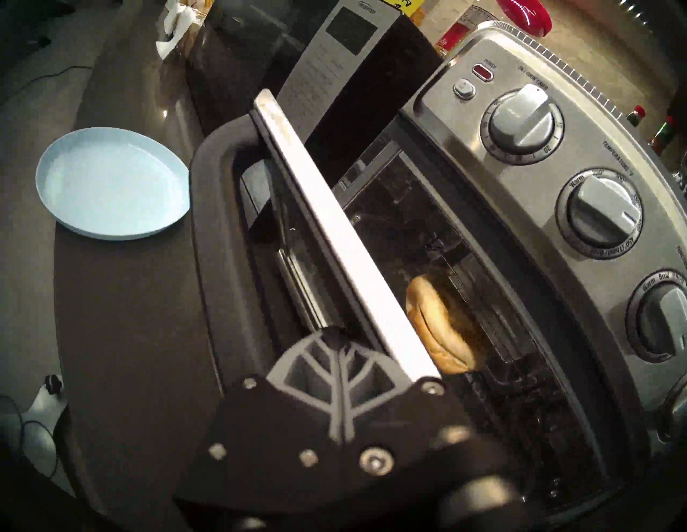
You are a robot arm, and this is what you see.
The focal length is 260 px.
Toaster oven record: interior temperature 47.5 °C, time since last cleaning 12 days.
If you measured from the camera, would the spot at pixel (124, 95) or the spot at pixel (525, 245) be closer? The spot at pixel (525, 245)
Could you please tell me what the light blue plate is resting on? The dark countertop
Is the oven door near (345, 242) located more distant from the camera compared to the spot at pixel (111, 393)? Write 1 for yes and 0 for no. 0
How much farther than the spot at pixel (369, 167) is the spot at pixel (102, 130) from the camera? (Unit: inches) 1.7 inches
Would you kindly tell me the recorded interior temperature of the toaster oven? The toaster oven's recorded interior temperature is 47.5 °C.
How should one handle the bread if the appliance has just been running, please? Carefully, with tongs, as it may be hot
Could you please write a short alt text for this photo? A robot gripper's view of a countertop toaster oven with its door partly open and bread inside.
